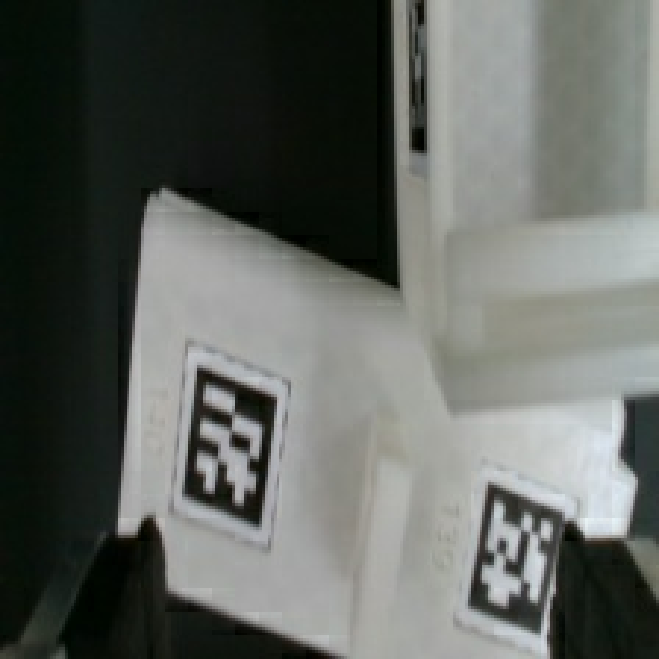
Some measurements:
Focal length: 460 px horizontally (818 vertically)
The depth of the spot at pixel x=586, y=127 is 11.6 cm.
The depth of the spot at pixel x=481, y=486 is 11.7 cm.
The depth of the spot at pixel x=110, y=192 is 12.1 cm.
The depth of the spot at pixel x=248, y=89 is 11.8 cm.
